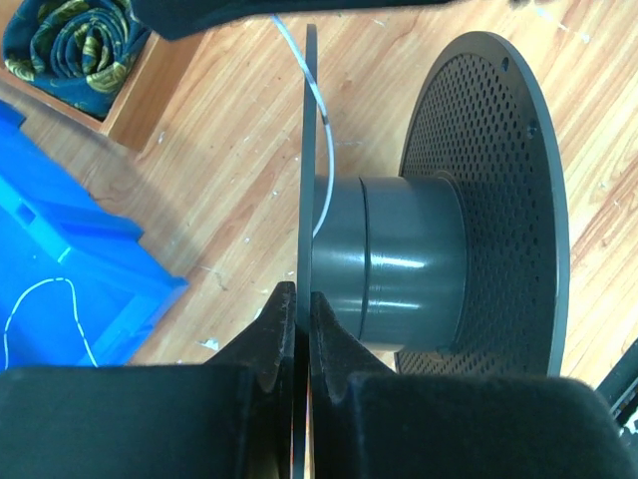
> I'd like the distance from the camera to the spot at pixel (x=465, y=94). Use metres. Round it. Format: JSON
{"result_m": 0.18}
> What's the depth to the spot at pixel (x=540, y=130)? Use metres. Round it. Format: JSON
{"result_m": 0.12}
> depth from camera for the spot at pixel (x=620, y=207)
Use metres. Round it. Format: JSON
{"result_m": 0.29}
> Length of the straight line joining the spot at pixel (x=275, y=30) and the spot at pixel (x=465, y=94)? Use metres. Round it. Format: JSON
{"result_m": 0.20}
